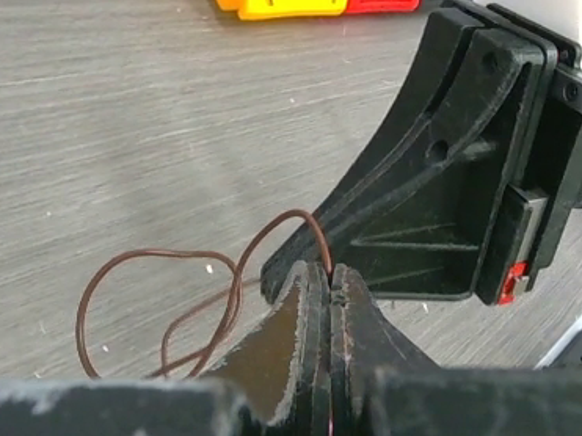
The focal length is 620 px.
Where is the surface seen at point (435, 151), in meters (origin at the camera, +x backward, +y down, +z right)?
(-0.205, -0.023, 0.049)

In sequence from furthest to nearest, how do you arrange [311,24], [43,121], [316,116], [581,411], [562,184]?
[311,24] > [316,116] > [43,121] > [562,184] > [581,411]

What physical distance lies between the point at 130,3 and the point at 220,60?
72 mm

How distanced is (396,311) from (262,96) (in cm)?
19.0

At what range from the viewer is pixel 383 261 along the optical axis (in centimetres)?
22.8

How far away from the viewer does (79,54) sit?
38.9cm

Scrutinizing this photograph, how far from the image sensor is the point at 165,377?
1.094 feet

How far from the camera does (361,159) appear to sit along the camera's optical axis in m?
0.227

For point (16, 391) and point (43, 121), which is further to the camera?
point (43, 121)

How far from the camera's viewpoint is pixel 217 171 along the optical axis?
41.2 centimetres

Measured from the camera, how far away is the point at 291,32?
0.523m

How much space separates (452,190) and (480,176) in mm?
12

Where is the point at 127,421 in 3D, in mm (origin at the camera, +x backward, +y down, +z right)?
(-34, 11, -9)

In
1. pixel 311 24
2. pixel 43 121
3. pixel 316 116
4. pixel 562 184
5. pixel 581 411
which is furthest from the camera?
pixel 311 24

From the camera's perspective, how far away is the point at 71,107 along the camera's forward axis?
0.370 m

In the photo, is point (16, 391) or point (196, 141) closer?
point (16, 391)

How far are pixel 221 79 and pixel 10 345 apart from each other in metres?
0.237

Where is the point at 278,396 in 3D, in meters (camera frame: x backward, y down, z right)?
(-0.072, 0.021, -0.001)

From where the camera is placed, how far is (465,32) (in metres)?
0.201

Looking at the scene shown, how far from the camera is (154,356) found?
0.335m

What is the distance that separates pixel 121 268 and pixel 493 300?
0.206 meters

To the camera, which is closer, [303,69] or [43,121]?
[43,121]

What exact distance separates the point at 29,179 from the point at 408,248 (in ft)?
0.708
